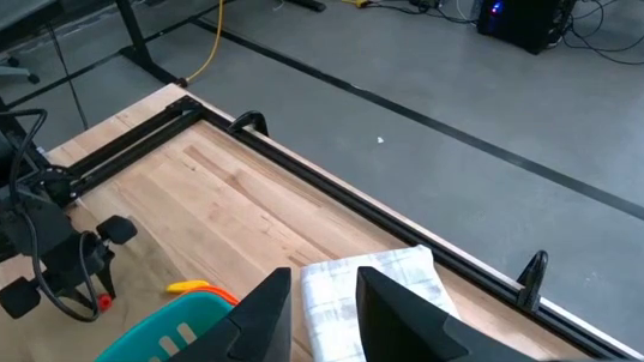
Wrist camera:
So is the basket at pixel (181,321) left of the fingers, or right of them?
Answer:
Left!
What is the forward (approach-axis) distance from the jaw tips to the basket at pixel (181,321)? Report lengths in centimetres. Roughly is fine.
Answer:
I'd say 32 cm.
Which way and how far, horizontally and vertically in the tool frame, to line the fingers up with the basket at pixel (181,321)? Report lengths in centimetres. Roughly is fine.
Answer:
Shift 15 cm to the left and 25 cm down.
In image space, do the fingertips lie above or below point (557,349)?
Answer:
The fingertips appear above point (557,349) in the image.
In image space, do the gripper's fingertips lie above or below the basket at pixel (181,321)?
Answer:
In the picture, the gripper's fingertips are above the basket at pixel (181,321).
